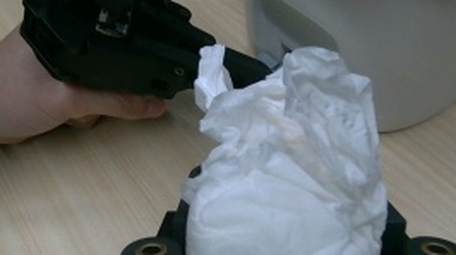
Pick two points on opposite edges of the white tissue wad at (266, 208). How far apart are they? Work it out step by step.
Physical span: about 4.2 cm
Endpoints: (191, 208), (386, 208)
Span in the image = 386 - 191 = 195 px
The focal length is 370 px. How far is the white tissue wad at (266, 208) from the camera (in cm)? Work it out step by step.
Distance = focal length * physical span / span in the image = 370 * 4.2 / 195 = 8.0 cm
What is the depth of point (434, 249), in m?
0.072
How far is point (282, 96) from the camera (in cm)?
9.3
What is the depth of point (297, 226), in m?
0.072
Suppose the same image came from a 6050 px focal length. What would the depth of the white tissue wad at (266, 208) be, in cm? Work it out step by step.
Distance = focal length * physical span / span in the image = 6050 * 4.2 / 195 = 130.3 cm
